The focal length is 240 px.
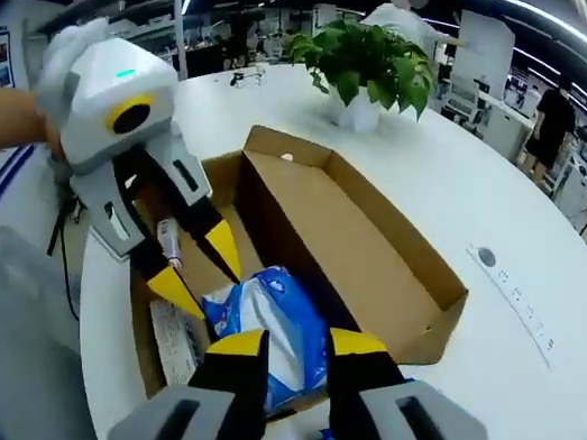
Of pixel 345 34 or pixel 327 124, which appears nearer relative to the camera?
pixel 345 34

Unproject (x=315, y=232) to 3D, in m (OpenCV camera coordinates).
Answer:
(0.021, 0.012, 0.218)

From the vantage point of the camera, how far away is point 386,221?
11.53 inches

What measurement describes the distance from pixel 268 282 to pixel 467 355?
0.817 ft

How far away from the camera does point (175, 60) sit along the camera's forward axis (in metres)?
1.63

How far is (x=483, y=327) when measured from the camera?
0.21 metres

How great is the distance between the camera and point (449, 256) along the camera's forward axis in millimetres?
291

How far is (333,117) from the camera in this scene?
592 millimetres

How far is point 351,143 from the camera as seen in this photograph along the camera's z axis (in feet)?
1.69

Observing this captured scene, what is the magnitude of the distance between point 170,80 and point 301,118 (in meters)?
0.57

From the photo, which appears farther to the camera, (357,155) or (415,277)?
(357,155)

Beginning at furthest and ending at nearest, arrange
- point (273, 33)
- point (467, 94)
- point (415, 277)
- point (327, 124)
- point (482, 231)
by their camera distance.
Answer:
point (273, 33), point (467, 94), point (327, 124), point (482, 231), point (415, 277)

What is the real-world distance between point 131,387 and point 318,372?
202 millimetres

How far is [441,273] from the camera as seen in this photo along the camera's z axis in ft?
0.74

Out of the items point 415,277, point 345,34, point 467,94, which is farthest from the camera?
point 467,94

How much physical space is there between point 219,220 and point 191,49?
2.70 meters

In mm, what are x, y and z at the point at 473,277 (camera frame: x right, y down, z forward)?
(259, 81, 262)

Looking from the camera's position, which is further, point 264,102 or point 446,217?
point 264,102

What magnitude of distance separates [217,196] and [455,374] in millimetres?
388

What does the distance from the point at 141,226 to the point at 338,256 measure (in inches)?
6.27

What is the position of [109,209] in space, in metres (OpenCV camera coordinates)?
(-0.120, -0.008, 0.120)

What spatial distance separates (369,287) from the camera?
187 millimetres

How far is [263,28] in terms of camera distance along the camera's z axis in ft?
14.98
